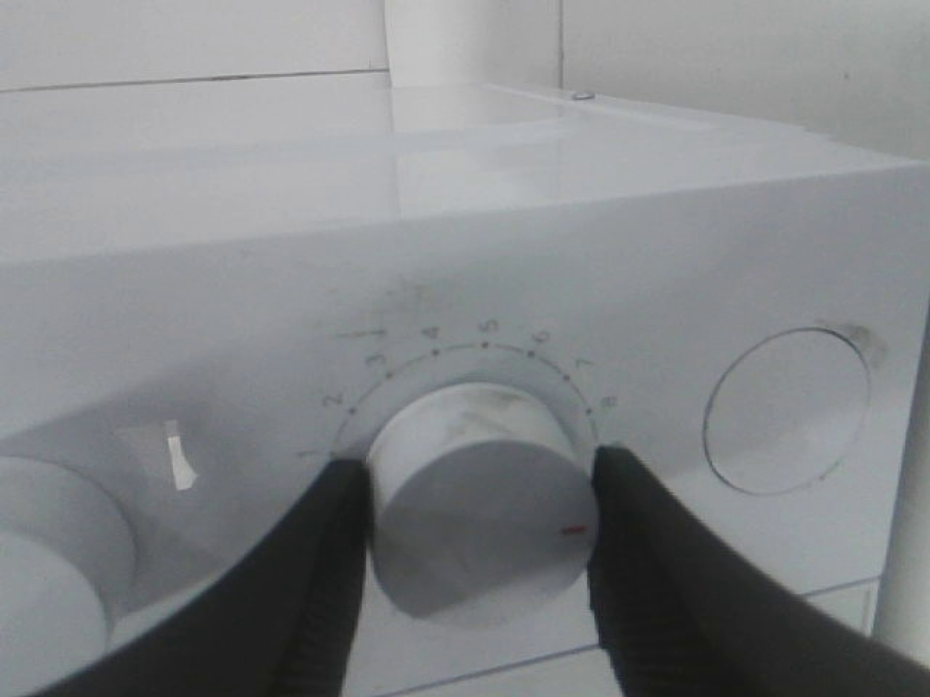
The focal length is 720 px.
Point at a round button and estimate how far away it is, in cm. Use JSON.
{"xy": [786, 411], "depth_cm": 13.5}
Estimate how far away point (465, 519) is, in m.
0.106
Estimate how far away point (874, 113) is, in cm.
16.5
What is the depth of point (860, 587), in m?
0.157
